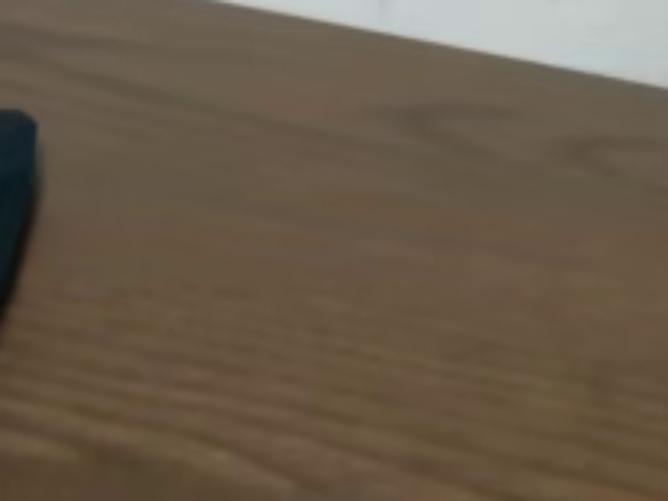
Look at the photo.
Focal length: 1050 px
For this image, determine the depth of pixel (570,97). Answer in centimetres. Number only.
56.4
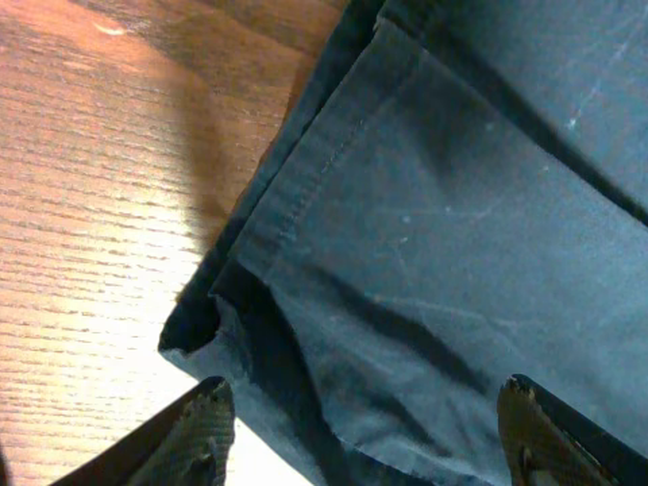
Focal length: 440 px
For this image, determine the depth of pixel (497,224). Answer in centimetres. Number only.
14.5
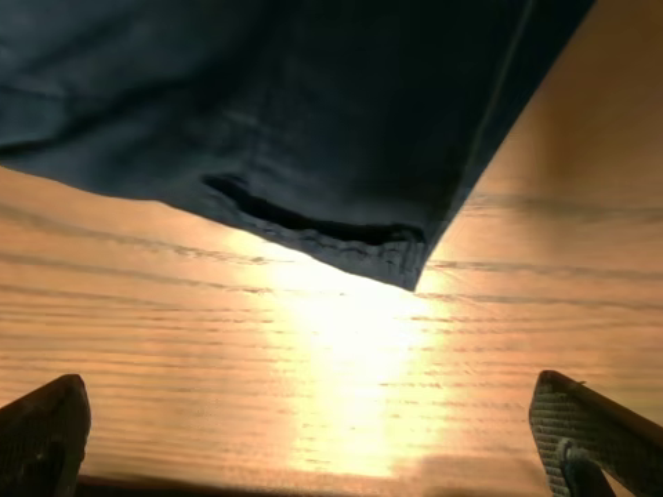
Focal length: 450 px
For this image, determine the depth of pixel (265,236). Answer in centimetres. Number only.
12.5
